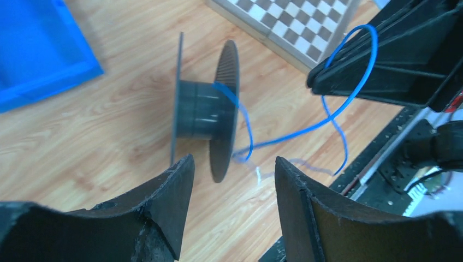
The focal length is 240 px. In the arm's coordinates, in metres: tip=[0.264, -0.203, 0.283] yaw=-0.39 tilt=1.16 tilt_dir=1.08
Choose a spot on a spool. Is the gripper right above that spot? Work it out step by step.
Spool: at (205, 119)
Going straight down, the gripper lands at: (196, 182)
Error right in the picture ≈ -0.005 m, after correcting for the viewing angle (in raw pixels, the point is right of the landing spot)
Error up in the picture ≈ 0.072 m
Picture right, in the arm's axes = (cos(yaw), sin(yaw)) = (cos(-0.39), sin(-0.39)) = (0.925, -0.380)
Picture up, in the arm's axes = (-sin(yaw), cos(yaw)) = (0.380, 0.925)
Move = error right · picture right + error up · picture up = -0.005 · (0.925, -0.380) + 0.072 · (0.380, 0.925) = (0.023, 0.068) m
Goal = tip + move = (0.264, -0.203) + (0.023, 0.068) = (0.287, -0.135) m
Length of the move = √(0.023² + 0.068²) = 0.072 m
Lined up (within 0.02 m)? 0.072 ≥ 0.02, so no
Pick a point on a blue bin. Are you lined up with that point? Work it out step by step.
Blue bin: at (48, 63)
Going straight down, the gripper lands at: (196, 182)
Error right in the picture ≈ -0.256 m
Error up in the picture ≈ 0.187 m
Picture right, in the arm's axes = (cos(yaw), sin(yaw)) = (cos(-0.39), sin(-0.39)) = (0.925, -0.380)
Picture up, in the arm's axes = (-sin(yaw), cos(yaw)) = (0.380, 0.925)
Move = error right · picture right + error up · picture up = -0.256 · (0.925, -0.380) + 0.187 · (0.380, 0.925) = (-0.166, 0.270) m
Goal = tip + move = (0.264, -0.203) + (-0.166, 0.270) = (0.098, 0.067) m
Length of the move = √((-0.166)² + 0.270²) = 0.317 m
Lined up (within 0.02 m)? 0.317 ≥ 0.02, so no
